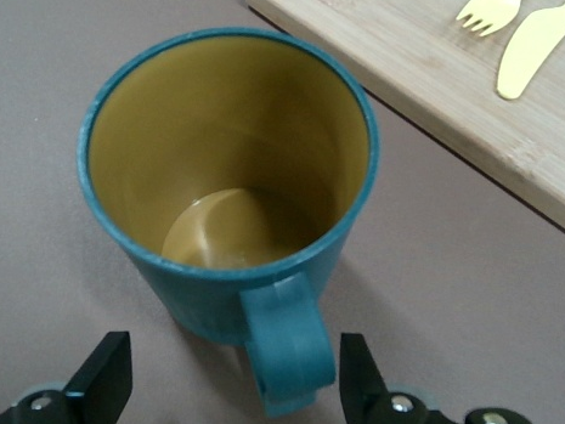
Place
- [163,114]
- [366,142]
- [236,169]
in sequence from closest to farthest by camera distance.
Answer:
[366,142] → [163,114] → [236,169]

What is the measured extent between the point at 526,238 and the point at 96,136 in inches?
7.60

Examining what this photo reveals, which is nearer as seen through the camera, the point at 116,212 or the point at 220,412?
the point at 116,212

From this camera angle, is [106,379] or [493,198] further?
[493,198]

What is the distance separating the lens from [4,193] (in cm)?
22.6

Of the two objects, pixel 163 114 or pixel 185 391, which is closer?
pixel 163 114

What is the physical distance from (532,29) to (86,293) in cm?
26.9

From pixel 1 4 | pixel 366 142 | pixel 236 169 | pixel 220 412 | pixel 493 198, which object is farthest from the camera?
pixel 1 4

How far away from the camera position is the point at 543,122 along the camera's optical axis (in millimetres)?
236

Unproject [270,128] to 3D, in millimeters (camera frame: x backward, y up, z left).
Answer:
(-181, 32, 5)

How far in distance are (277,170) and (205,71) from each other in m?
0.062

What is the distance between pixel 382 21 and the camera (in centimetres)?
26.7

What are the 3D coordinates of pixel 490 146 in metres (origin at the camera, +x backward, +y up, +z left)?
(-0.229, 0.032, -0.100)

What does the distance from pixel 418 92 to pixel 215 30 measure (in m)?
0.135

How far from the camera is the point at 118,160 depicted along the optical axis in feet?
0.490

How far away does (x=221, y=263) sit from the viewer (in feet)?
0.684

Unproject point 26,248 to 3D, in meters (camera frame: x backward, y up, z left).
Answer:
(-0.213, -0.017, 0.119)

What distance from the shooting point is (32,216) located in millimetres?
220

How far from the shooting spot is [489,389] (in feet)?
0.629

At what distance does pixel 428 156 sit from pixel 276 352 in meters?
0.163

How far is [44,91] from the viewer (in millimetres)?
256

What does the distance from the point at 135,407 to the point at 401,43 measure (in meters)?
0.223

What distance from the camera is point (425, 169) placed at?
0.786 ft
